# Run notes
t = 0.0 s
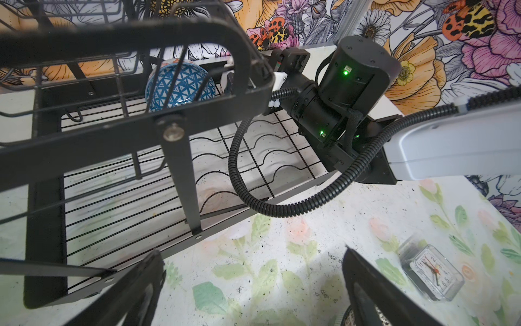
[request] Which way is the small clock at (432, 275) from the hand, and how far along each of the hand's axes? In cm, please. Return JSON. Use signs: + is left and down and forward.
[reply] {"left_cm": -28.3, "down_cm": 19.6, "forward_cm": 11.5}
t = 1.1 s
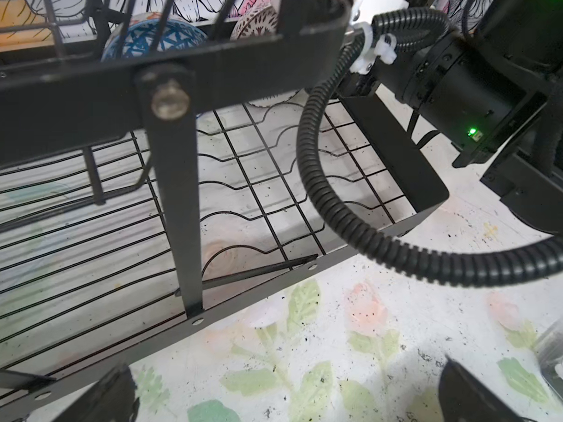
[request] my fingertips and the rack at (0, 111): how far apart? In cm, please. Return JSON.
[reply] {"value_cm": 9.3}
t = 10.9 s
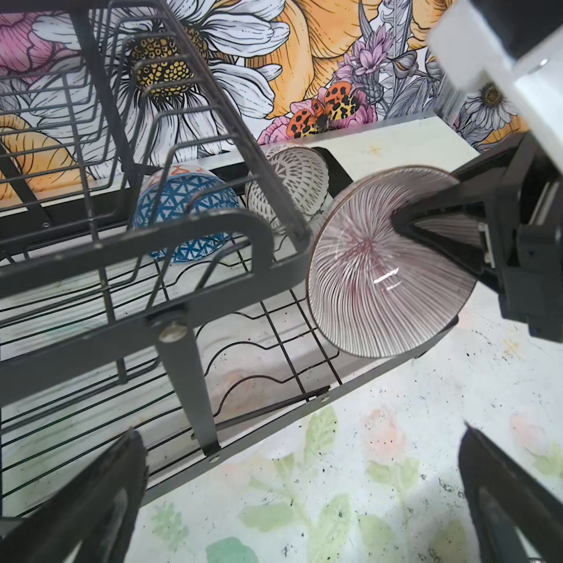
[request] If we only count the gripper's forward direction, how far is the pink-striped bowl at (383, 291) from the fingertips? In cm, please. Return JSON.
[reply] {"value_cm": 13.9}
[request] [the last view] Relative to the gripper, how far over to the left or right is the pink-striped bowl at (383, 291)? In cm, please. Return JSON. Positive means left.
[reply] {"left_cm": -6.0}
